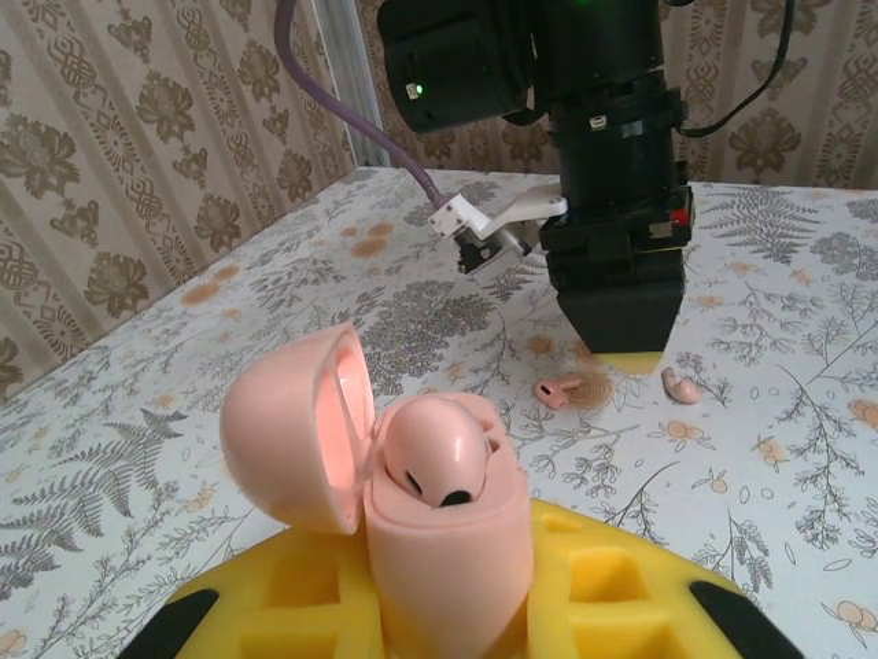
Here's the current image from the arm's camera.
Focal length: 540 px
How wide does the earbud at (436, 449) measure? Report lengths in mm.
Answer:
13
